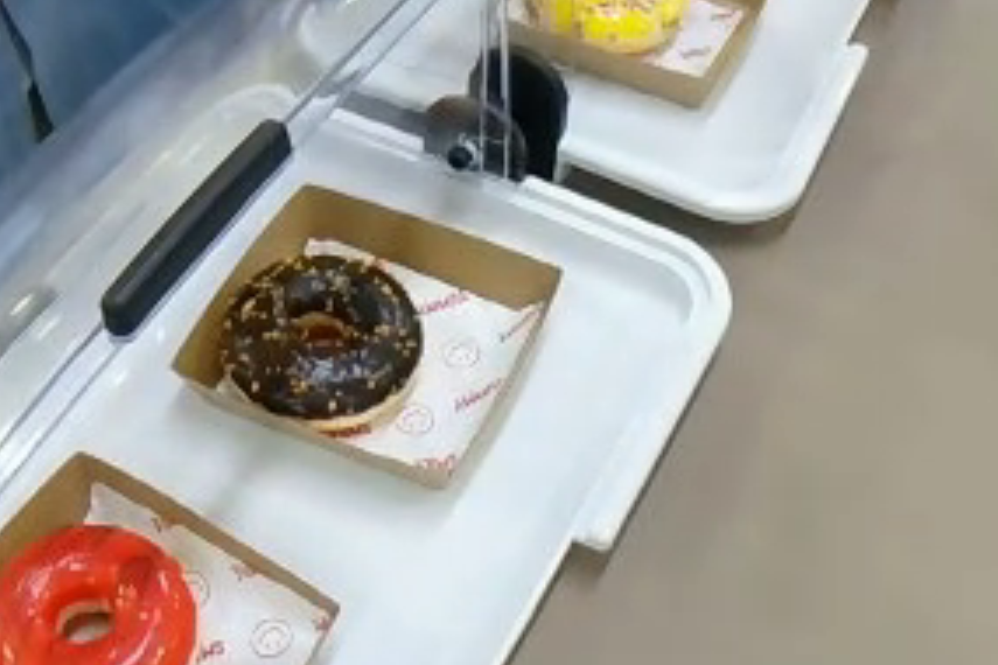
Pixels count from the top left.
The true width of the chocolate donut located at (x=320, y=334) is 9.0 cm.
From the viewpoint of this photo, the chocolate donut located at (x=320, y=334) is 57.4 cm away.
